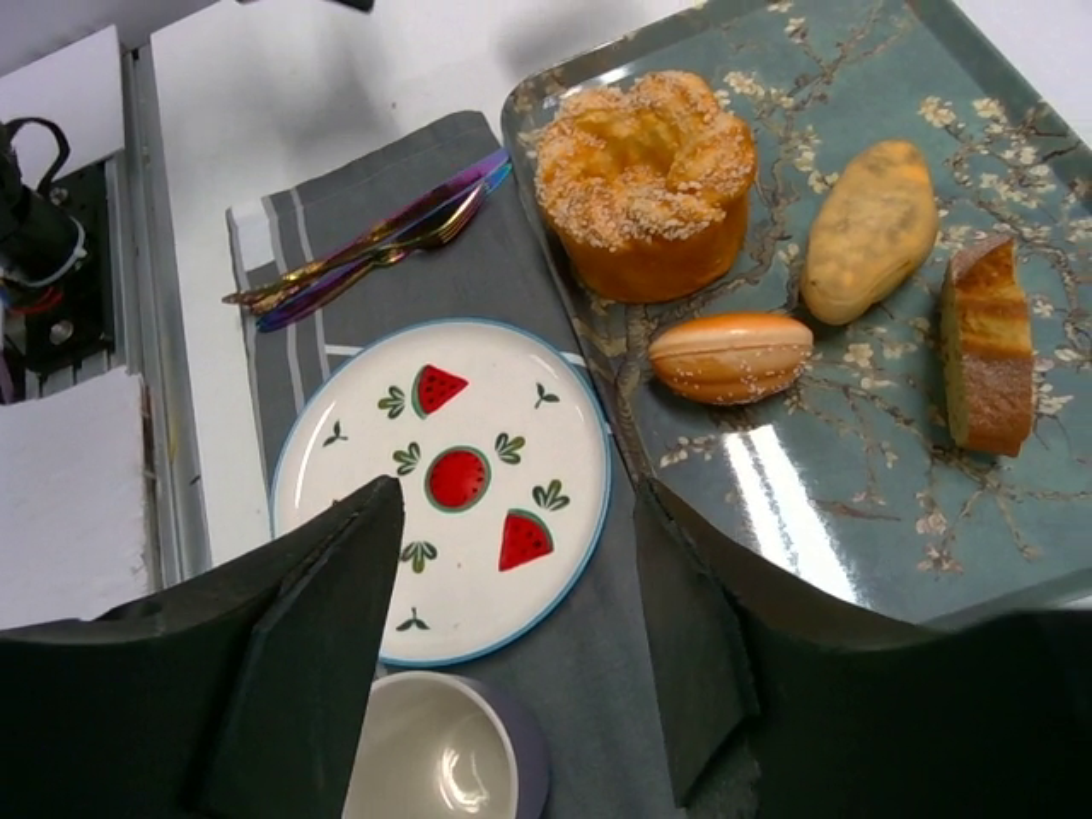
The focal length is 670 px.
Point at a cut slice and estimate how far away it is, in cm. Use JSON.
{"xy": [987, 342], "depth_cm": 29.0}
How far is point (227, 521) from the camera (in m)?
0.425
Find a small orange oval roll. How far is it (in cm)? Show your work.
Pixel: (729, 355)
Edges: (651, 366), (811, 352)
Size in pixels = √((811 - 651)² + (366 - 352)²) = 161 px
Real size ≈ 8.1 cm
Distance from the camera = focal length · real size / size in pixels = 670 · 8.1 / 161 = 33.7 cm
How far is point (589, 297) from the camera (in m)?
0.427
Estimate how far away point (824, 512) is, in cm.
34.4
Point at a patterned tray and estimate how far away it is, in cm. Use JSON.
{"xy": [819, 531], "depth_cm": 34.2}
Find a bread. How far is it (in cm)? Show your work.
Pixel: (871, 231)
Edges: (823, 206), (921, 265)
Size in pixels = √((921 - 823)² + (265 - 206)²) = 114 px
Real size ≈ 6.1 cm
Distance from the camera = focal length · real size / size in pixels = 670 · 6.1 / 114 = 35.9 cm
